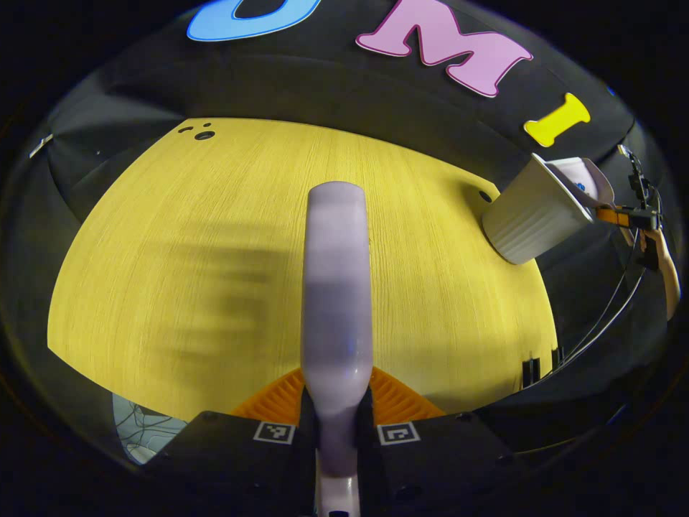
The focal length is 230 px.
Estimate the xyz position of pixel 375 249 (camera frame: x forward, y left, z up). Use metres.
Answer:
(0.376, -0.052, 0.017)

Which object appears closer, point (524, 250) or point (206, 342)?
point (206, 342)

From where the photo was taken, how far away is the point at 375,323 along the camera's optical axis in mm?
309

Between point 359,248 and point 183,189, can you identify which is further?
point 183,189

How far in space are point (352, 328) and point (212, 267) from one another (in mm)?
256

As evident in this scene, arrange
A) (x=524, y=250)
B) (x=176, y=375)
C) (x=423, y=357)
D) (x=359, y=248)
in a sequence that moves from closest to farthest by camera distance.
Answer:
(x=359, y=248)
(x=176, y=375)
(x=423, y=357)
(x=524, y=250)

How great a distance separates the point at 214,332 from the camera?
23.8 centimetres

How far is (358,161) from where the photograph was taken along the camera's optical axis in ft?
1.645

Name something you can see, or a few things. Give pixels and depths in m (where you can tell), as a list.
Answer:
- dustpan [583,179]
- table [199,251]: 0.286 m
- ribbed white bin [532,215]
- broom [335,286]: 0.116 m

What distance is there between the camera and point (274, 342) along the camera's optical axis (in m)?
0.255

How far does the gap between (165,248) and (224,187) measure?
0.166 m

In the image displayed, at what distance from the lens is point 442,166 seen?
0.630 meters

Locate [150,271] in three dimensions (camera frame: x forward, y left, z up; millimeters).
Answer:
(244, 280, -20)

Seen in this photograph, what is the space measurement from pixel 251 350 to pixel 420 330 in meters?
0.243

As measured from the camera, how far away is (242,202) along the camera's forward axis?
35.2 centimetres

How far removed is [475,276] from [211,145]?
675mm

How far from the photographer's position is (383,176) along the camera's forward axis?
1.626ft

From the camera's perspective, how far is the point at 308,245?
0.127m
